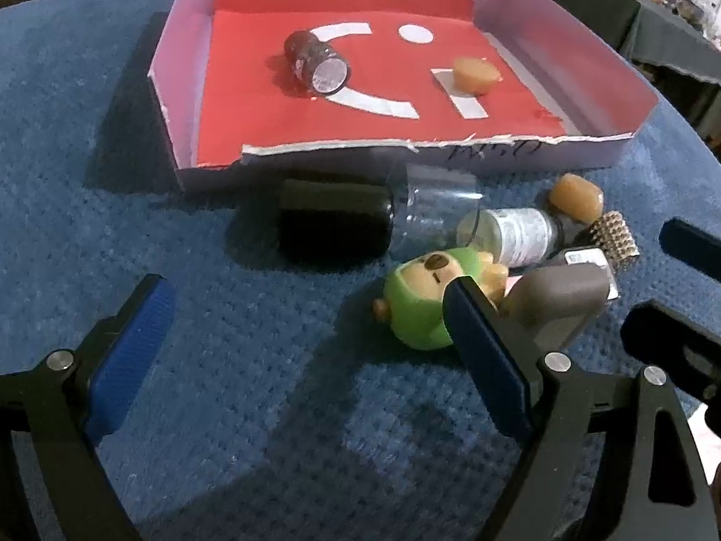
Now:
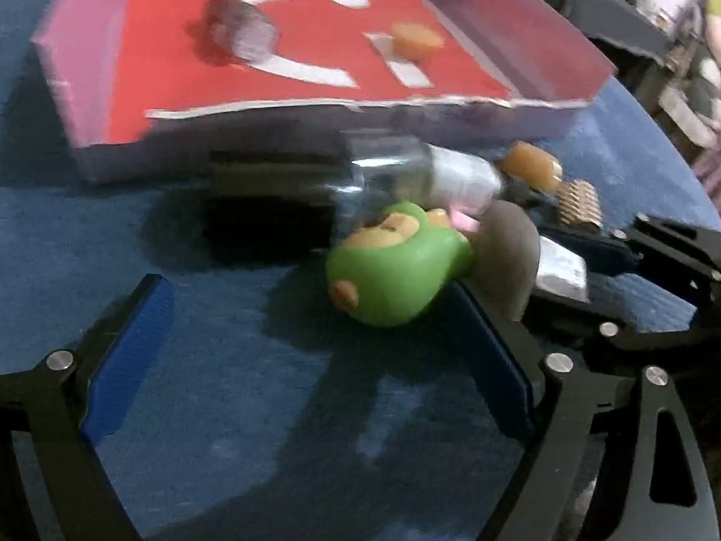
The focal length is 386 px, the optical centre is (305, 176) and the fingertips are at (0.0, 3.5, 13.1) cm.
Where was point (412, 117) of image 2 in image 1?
[465, 153]
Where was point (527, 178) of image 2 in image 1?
[571, 210]
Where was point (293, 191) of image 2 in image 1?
[359, 207]
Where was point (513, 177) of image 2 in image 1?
[559, 208]
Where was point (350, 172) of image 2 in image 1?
[408, 198]
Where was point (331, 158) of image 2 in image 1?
[392, 182]
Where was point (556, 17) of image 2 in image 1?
[607, 51]
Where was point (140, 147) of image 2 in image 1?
[231, 166]
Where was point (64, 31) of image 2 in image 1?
[161, 64]
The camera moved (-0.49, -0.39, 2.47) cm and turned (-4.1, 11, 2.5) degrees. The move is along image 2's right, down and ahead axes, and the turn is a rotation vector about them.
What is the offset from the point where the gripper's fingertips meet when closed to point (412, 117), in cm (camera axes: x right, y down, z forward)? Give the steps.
In image 1: (465, 153)
Lens distortion: too large to triangulate
Estimated depth ≈ 15.1 cm
Right of the camera = (x - centre x) * depth / focal length = (412 - 305) * 15.1 / 386 = 4.2 cm
Down from the camera = (y - centre y) * depth / focal length = (117 - 176) * 15.1 / 386 = -2.3 cm
From the fingertips = (right, down, depth) - fingertips = (4.2, -2.3, 15.1) - (0.0, 3.5, 13.1) = (4.2, -5.8, 2.0) cm
Between the fingers? no
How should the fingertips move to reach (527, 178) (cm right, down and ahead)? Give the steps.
In image 1: (571, 210)
Lens distortion: too large to triangulate
Estimated depth ≈ 17.5 cm
Right of the camera ≈ 11.4 cm
Down from the camera ≈ 0.1 cm
From the fingertips = (right, down, depth) - fingertips = (11.4, 0.1, 17.5) - (0.0, 3.5, 13.1) = (11.4, -3.4, 4.4) cm
Between the fingers? no
